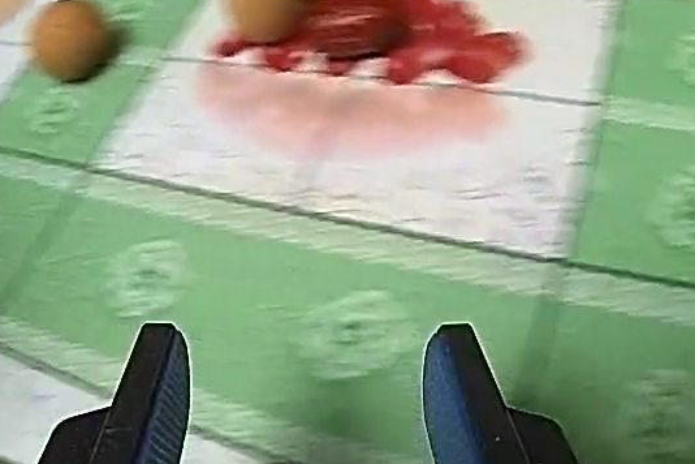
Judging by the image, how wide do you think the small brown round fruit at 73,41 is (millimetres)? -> about 27 millimetres
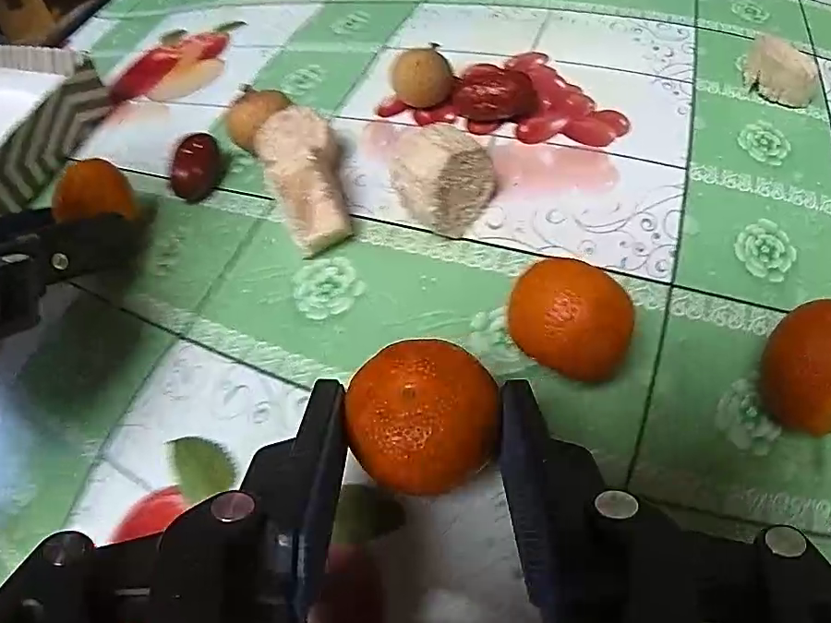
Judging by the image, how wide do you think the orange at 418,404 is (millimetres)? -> about 31 millimetres
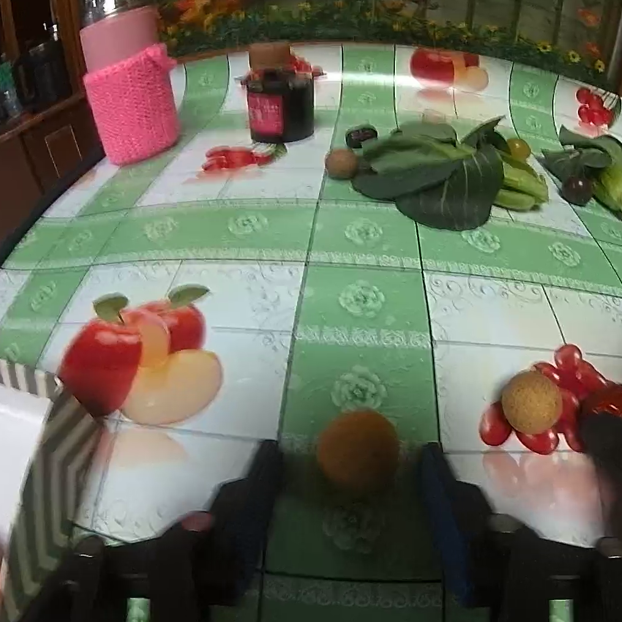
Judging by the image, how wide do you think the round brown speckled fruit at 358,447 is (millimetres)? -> about 25 millimetres
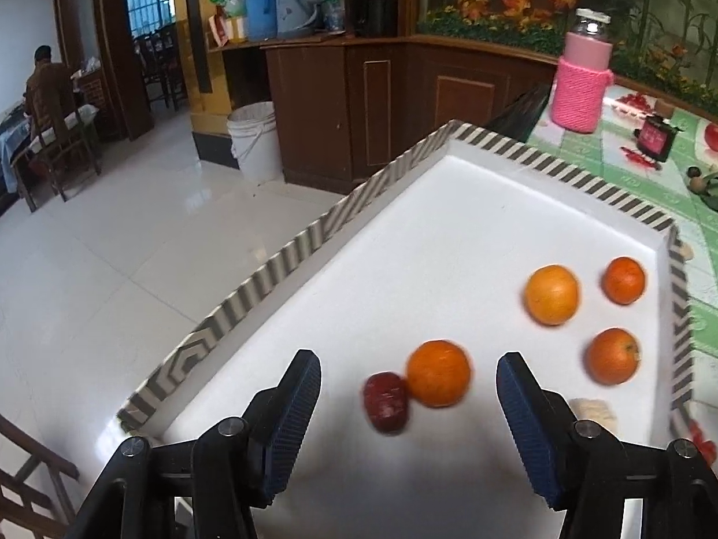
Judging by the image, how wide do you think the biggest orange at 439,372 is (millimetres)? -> about 29 millimetres
